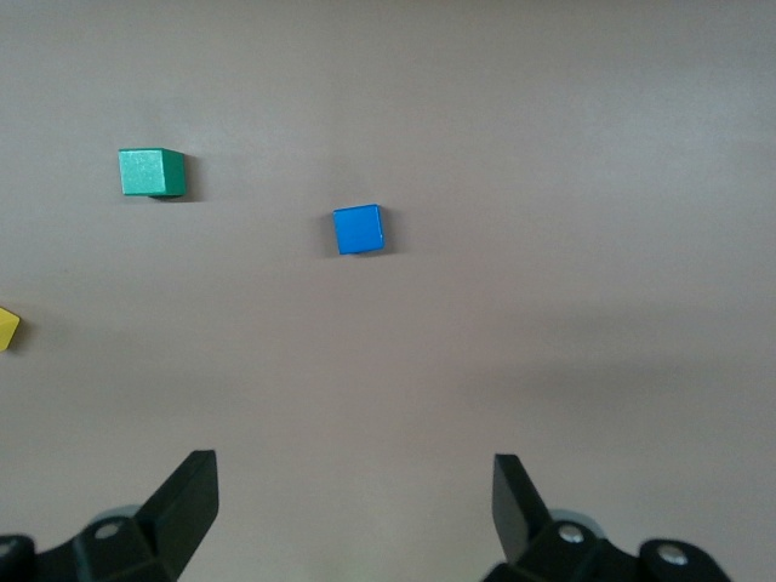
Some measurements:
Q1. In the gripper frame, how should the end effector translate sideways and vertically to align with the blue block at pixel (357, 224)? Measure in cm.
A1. left 2.3; up 9.3

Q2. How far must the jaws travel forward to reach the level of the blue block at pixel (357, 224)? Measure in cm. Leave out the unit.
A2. 36.5

